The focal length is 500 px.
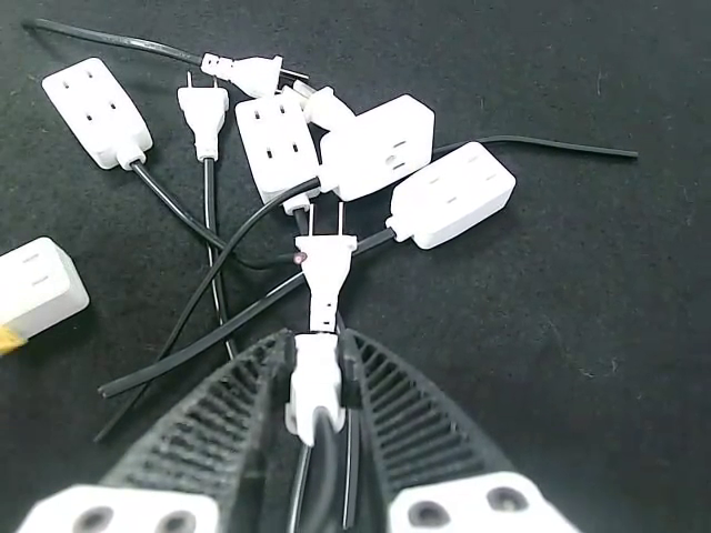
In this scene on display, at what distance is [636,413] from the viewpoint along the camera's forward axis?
19.3 centimetres

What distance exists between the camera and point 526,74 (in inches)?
10.28

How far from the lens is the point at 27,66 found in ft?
0.889

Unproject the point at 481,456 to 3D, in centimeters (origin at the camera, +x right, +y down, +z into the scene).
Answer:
(2.2, 3.3, 8.5)

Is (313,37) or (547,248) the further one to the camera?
(313,37)

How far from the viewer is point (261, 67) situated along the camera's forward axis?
248 millimetres

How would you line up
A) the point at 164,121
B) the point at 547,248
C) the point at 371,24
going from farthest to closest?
the point at 371,24, the point at 164,121, the point at 547,248

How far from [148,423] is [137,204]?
9.9cm

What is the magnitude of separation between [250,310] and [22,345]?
3.71 inches

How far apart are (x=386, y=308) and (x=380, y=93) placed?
0.115m

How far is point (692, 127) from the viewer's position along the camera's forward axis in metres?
0.245

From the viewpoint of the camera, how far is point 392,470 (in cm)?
8.4

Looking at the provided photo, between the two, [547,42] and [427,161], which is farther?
[547,42]

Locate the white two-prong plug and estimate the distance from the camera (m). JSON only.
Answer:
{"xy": [326, 261], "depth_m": 0.202}

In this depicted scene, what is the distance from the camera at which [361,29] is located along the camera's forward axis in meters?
0.277

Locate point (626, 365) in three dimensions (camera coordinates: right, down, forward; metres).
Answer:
(0.109, 0.042, 0.200)

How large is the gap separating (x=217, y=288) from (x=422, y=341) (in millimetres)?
89

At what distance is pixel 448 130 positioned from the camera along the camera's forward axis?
0.248 m
